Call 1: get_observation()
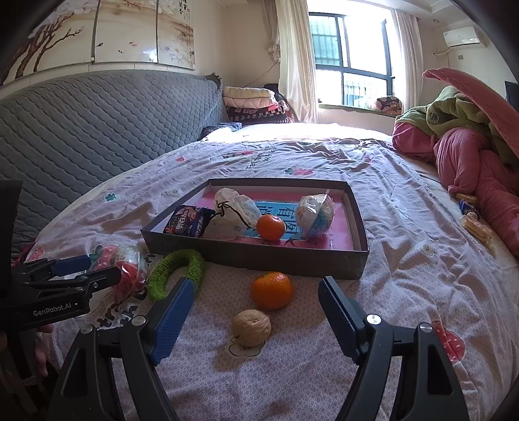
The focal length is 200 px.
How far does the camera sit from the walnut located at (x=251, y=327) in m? 0.15
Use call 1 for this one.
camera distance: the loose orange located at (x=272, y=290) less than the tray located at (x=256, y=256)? yep
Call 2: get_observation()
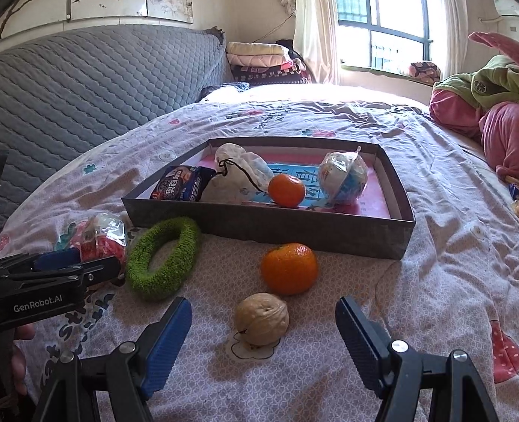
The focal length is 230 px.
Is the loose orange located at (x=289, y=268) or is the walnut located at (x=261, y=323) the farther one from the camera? loose orange
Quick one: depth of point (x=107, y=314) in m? 0.14
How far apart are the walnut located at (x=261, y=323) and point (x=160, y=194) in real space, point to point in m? 0.18
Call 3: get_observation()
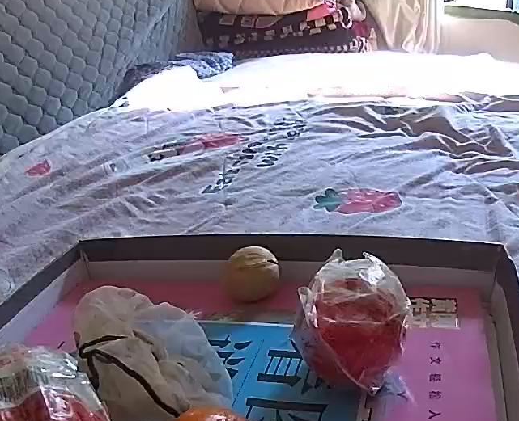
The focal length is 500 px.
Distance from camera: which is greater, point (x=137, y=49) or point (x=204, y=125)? point (x=137, y=49)
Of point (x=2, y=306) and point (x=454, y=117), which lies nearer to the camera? point (x=2, y=306)
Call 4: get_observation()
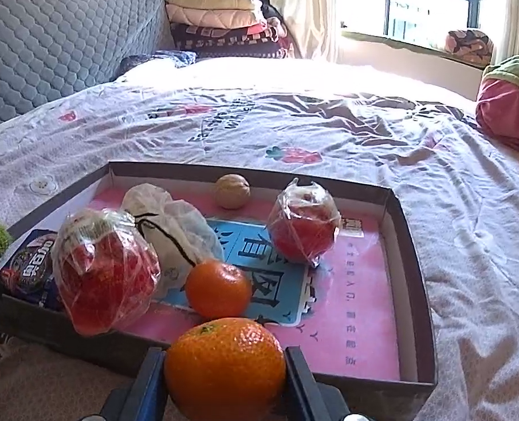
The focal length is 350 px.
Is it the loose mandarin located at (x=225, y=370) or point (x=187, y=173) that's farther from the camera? point (x=187, y=173)
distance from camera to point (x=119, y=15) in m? 1.21
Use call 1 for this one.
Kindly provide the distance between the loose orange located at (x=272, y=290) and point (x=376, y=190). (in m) 0.35
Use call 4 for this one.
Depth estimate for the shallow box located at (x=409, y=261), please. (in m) 0.22
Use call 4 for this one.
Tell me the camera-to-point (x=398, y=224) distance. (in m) 0.27
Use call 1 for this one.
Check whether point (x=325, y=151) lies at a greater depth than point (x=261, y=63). nope
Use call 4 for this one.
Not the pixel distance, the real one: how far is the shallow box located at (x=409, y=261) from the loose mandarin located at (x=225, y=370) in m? 0.17
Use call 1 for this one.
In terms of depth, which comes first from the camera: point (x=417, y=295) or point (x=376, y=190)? point (x=417, y=295)
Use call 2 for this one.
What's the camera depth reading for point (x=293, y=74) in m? 1.68
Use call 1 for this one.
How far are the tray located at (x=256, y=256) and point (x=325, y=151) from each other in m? 0.59
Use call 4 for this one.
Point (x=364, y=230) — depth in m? 0.30
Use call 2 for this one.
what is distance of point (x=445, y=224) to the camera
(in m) 0.19
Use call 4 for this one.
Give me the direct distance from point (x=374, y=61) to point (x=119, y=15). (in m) 1.98
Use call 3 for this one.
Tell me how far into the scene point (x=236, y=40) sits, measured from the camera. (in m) 1.87
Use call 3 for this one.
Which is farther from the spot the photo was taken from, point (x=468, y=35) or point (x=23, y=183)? point (x=468, y=35)
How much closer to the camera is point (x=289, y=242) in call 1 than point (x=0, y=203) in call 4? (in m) 0.05
